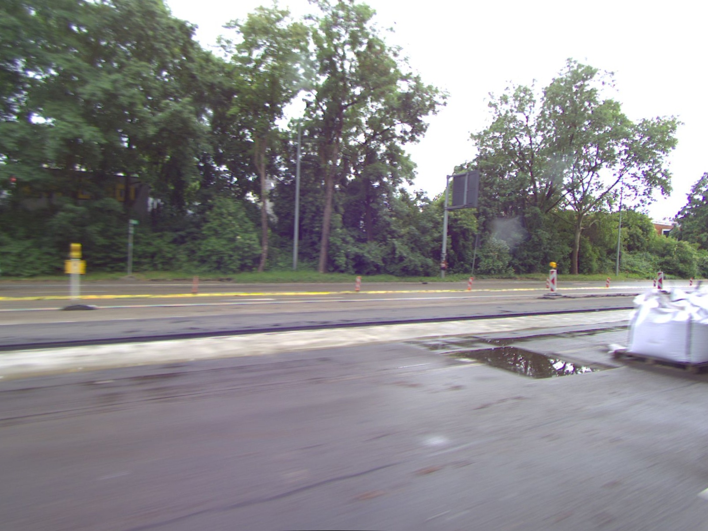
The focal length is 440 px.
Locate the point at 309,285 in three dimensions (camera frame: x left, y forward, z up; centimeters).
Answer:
(212, 2060, -91)

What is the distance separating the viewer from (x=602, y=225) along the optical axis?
5057cm

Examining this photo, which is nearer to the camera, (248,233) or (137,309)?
(137,309)

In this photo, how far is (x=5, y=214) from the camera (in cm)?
2269

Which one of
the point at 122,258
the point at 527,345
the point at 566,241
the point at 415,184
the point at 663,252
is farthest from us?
the point at 663,252

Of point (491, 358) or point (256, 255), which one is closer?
point (256, 255)

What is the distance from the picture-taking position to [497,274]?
1427 inches

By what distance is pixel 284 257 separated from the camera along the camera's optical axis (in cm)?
2700

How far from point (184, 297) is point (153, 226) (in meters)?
15.0

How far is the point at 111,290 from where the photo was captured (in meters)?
14.1

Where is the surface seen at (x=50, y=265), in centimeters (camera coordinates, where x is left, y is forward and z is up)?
(1462, 2033, 1)

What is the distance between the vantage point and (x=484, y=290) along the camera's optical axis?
21177 mm

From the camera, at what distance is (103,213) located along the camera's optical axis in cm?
2214

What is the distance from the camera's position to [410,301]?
14465mm

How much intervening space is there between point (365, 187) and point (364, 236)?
11.2ft

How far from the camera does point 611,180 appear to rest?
1673 inches

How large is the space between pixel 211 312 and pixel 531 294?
48.1ft

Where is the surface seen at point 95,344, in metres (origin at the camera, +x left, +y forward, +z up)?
(4.24, 6.96, -1.24)

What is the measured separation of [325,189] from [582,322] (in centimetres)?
1825

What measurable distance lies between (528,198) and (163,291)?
3485 cm

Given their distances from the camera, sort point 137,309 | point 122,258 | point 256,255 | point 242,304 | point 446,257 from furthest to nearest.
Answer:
point 446,257
point 256,255
point 122,258
point 242,304
point 137,309

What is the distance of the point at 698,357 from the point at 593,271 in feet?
138

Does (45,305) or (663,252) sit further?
(663,252)
